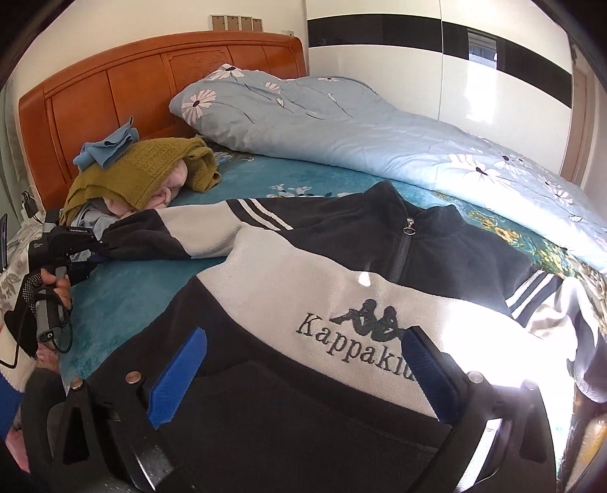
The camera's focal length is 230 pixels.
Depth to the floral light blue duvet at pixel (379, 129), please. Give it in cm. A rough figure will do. 63
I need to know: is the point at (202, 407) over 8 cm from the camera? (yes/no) yes
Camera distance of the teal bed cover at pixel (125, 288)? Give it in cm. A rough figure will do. 27
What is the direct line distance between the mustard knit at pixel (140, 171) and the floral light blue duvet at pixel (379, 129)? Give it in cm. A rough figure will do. 68
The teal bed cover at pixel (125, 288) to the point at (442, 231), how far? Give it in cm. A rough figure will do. 46
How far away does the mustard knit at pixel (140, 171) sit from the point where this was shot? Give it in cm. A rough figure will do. 35
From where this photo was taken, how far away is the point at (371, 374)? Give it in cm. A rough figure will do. 17
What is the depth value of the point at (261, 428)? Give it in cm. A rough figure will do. 14
